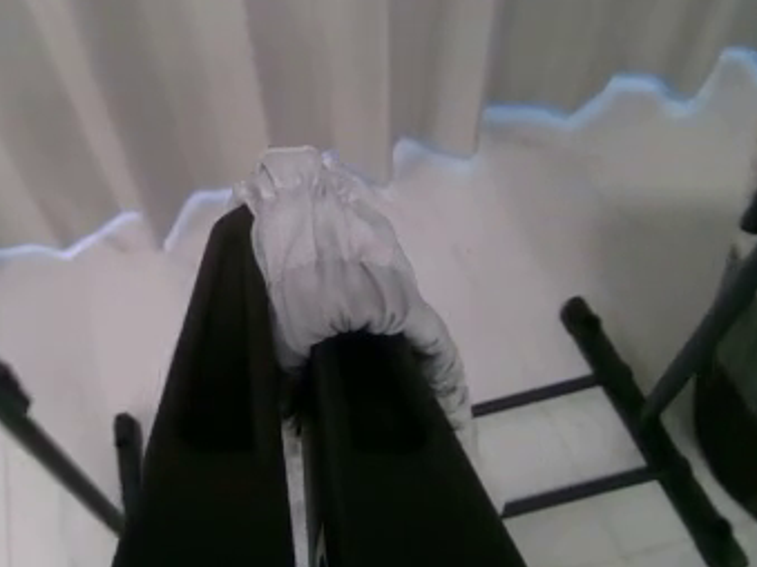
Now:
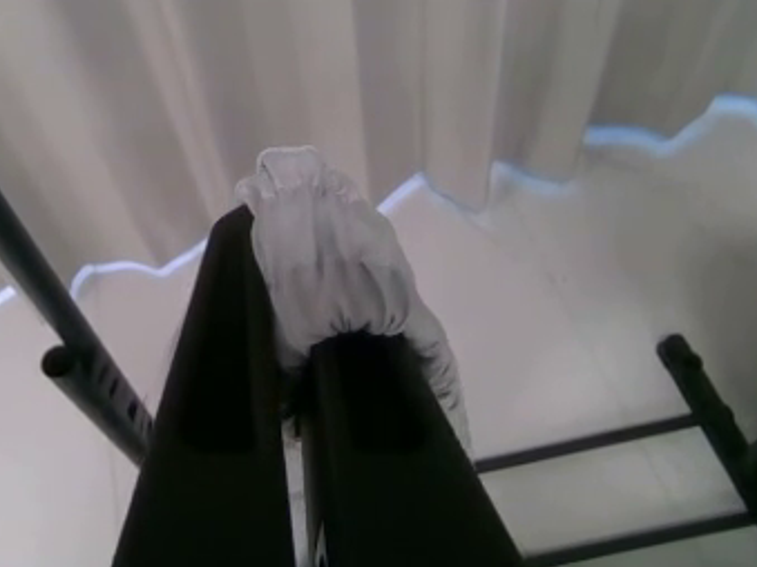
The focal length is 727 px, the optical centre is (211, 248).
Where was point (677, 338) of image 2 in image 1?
[578, 300]
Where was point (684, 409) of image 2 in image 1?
[585, 370]
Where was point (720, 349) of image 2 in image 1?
[618, 310]
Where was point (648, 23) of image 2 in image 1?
out of view
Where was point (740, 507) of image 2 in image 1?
[640, 464]
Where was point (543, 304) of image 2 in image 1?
[449, 275]
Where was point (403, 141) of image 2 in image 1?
[306, 116]
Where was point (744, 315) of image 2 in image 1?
[644, 279]
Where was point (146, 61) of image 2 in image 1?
[31, 22]
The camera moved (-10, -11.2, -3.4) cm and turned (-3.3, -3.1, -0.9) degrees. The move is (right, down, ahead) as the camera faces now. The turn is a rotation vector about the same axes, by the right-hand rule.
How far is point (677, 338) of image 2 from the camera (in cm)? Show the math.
In image 1: (578, 300)
Lens distortion: small
With the camera's turn undone = (578, 300) rotated by (3.3, 3.1, 0.9) degrees = (627, 265)
Parallax in y = 265 - 338 = -73 px
Pixels from centre = 265 - 248 = 17 px
Depth = (focal length * move down - pixels from centre * move ahead) / parallax = (727 * (-11.2) - 17 * (-3.4)) / (-73) = (-8142.4 - (-57.8)) / (-73) = -8084.6 / (-73) = 110.7 cm
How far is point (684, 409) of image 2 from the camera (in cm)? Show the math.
In image 1: (585, 370)
Lens distortion: small
With the camera's turn undone = (585, 370) rotated by (3.3, 3.1, 0.9) degrees = (631, 337)
Parallax in y = 337 - 409 = -72 px
Pixels from centre = 337 - 248 = 89 px
Depth = (focal length * move down - pixels from centre * move ahead) / parallax = (727 * (-11.2) - 89 * (-3.4)) / (-72) = (-8142.4 - (-302.6)) / (-72) = -7839.8 / (-72) = 108.9 cm
